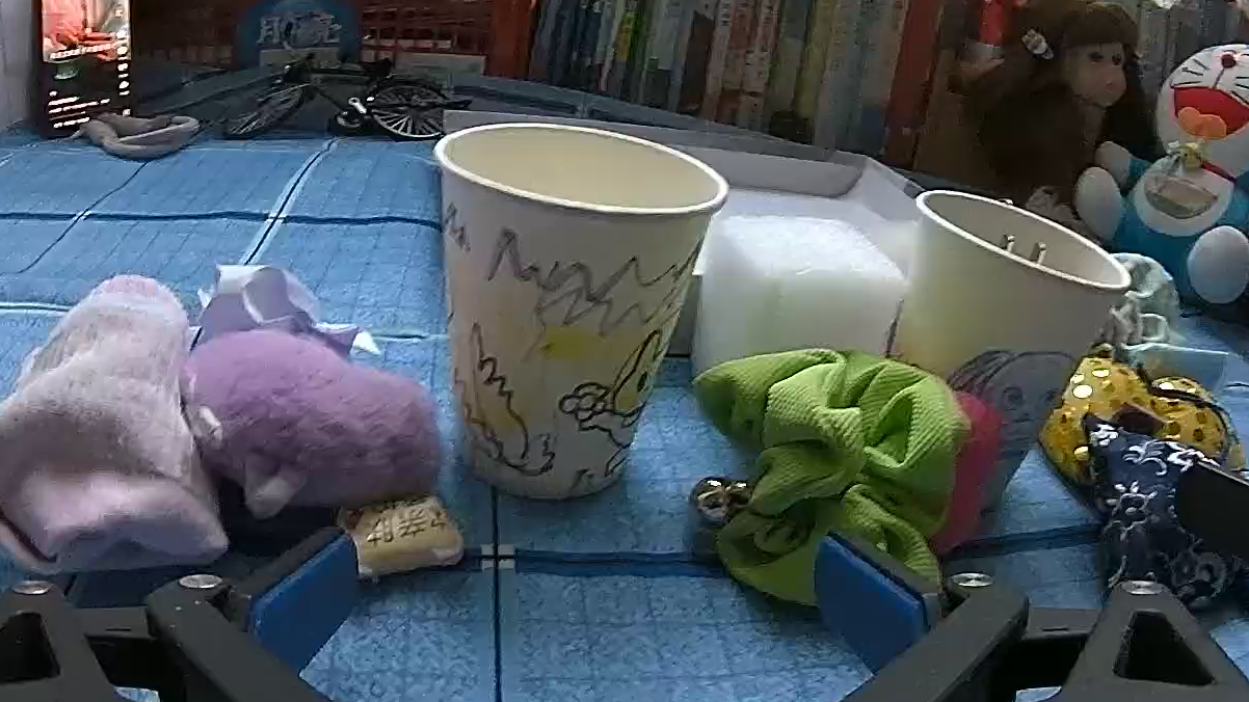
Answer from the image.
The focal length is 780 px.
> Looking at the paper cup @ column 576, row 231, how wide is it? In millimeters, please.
approx. 61mm
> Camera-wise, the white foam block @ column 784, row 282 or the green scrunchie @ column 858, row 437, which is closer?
the green scrunchie
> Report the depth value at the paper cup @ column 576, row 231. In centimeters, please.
approx. 17.2cm
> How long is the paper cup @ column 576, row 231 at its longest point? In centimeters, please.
approx. 10.6cm
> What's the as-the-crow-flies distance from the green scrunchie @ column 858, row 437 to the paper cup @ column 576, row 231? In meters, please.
approx. 0.084m
